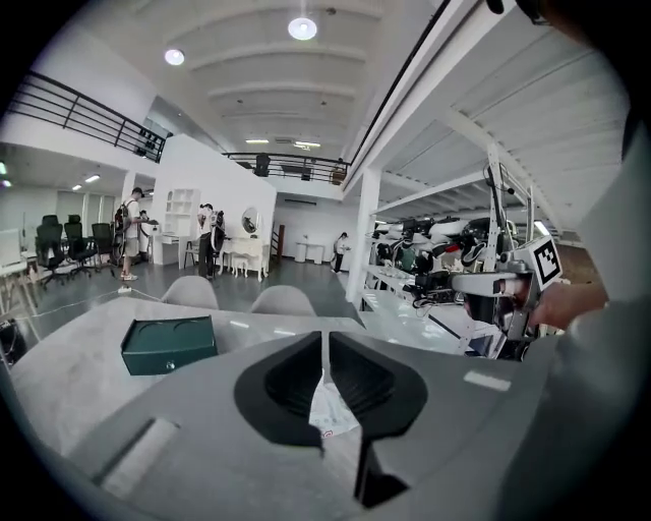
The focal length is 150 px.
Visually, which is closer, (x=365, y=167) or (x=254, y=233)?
(x=365, y=167)

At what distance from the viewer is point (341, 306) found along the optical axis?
2.71 metres

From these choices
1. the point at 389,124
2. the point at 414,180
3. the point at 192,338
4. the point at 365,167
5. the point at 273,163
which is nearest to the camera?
the point at 192,338

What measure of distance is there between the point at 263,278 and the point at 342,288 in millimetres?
1909

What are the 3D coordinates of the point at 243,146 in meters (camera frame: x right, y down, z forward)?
(-4.364, -6.012, 6.632)

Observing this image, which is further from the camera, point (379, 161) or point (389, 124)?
point (379, 161)

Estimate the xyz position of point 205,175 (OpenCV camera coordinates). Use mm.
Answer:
(-3089, -2136, 3127)

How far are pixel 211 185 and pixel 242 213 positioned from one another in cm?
120.0

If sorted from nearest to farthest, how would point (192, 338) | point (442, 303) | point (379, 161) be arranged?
point (192, 338) → point (442, 303) → point (379, 161)

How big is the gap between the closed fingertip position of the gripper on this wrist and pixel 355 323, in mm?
651

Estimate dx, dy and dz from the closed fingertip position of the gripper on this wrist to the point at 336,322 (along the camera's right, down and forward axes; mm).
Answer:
(46, 249, 573)

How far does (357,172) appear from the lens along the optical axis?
10.792 feet

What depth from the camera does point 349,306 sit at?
2767 millimetres

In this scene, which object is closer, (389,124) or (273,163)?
(389,124)

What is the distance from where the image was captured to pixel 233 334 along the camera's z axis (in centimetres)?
46.8

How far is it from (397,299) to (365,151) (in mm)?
2675

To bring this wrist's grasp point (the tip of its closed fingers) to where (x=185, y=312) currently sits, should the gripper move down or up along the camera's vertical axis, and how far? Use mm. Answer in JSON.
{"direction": "down", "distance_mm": 177}

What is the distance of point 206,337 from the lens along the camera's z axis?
33.1 centimetres

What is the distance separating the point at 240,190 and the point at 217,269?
2.02 meters

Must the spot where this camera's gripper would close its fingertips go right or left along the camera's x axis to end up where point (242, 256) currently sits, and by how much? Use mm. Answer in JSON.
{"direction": "left", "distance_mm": 1917}

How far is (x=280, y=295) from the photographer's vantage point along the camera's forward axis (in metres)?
0.85

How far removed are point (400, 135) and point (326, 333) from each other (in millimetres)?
2179

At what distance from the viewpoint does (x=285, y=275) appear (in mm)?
3998

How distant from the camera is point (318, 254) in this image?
5.61 meters

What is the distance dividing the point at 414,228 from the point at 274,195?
3276 millimetres

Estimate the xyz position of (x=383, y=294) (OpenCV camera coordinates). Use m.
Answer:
(1.025, 0.645, 2.517)

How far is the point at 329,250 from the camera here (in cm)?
564.9
